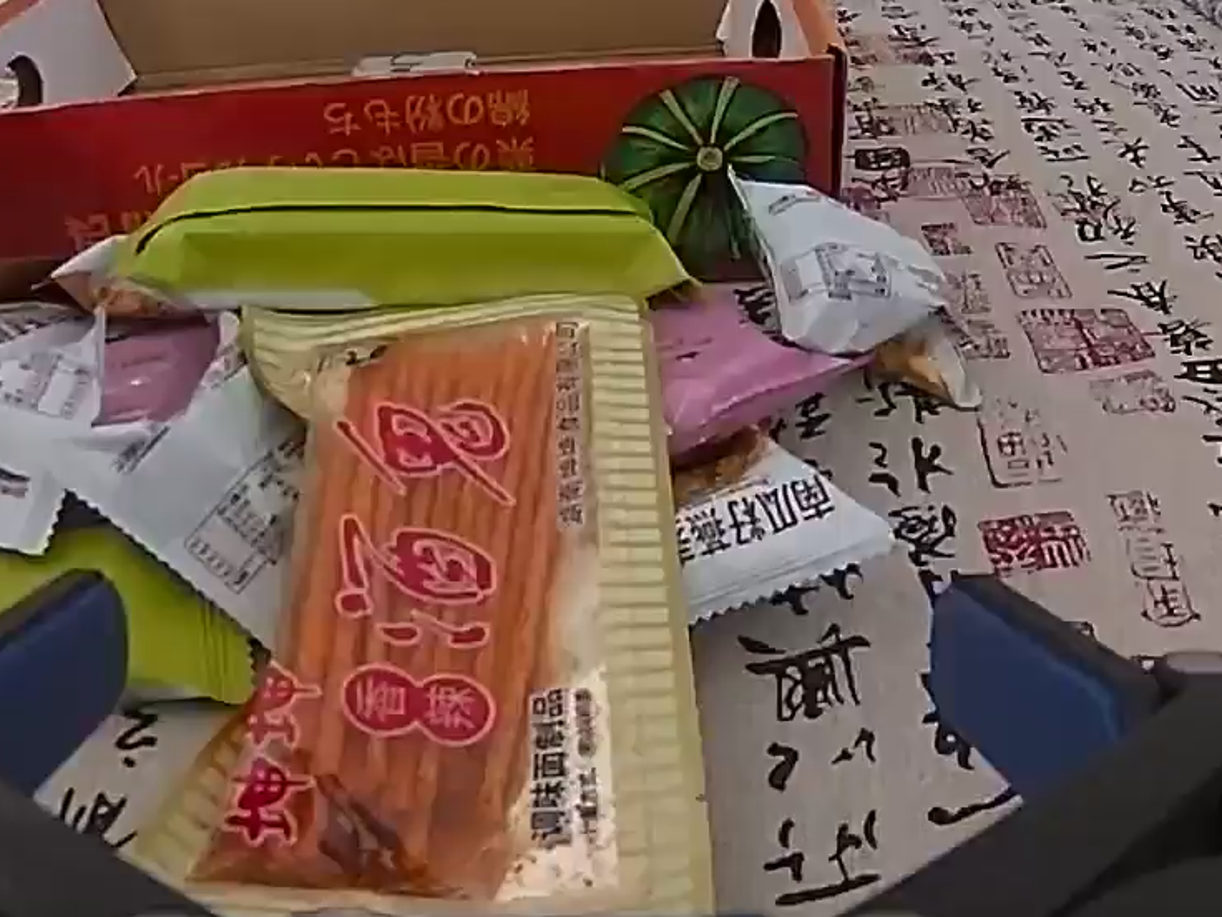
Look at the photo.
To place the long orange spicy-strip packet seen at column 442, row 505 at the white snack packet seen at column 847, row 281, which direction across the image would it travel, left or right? right
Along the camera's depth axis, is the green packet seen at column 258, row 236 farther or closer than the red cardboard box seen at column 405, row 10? closer
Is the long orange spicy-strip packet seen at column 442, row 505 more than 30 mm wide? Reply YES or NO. YES
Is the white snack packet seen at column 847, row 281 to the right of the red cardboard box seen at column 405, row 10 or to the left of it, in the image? right
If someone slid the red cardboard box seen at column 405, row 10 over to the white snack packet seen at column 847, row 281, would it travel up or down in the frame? down
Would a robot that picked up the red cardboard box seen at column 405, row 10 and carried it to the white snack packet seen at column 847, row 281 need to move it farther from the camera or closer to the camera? closer
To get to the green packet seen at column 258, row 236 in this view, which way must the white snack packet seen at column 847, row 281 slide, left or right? left
